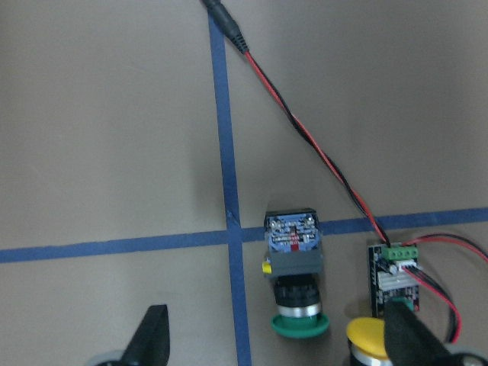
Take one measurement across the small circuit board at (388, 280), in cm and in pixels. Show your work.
True span: about 2.9 cm
Edge pixels: (369, 281), (413, 279)
Apparent span = sqrt((413 - 369)^2 + (281 - 279)^2) = 44 px
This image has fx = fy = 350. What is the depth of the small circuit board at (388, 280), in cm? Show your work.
Depth = focal length * true span / apparent span = 350 * 2.9 / 44 = 23.1 cm
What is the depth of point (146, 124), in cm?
25.4
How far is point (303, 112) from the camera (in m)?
0.25
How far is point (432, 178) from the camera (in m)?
0.25
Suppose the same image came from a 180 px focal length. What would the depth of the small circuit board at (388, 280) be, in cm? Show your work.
Depth = focal length * true span / apparent span = 180 * 2.9 / 44 = 11.9 cm
